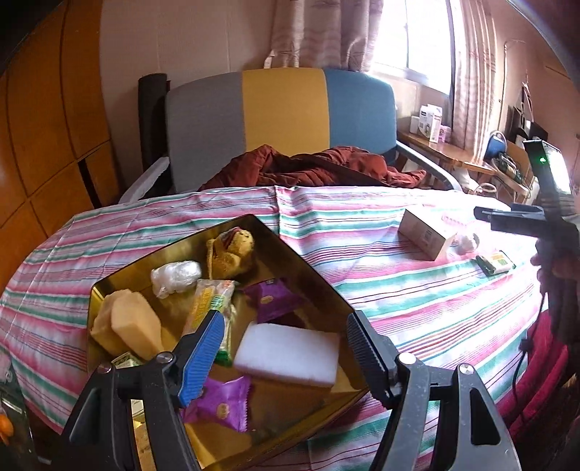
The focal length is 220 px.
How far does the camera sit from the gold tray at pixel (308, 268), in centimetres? 24.4 centimetres.
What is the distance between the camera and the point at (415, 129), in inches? 44.7 inches.
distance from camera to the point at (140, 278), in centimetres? 27.8 centimetres.
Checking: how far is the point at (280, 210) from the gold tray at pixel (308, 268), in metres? 0.212 metres.
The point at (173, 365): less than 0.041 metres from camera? No.
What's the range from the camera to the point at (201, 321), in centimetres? 22.1 centimetres.
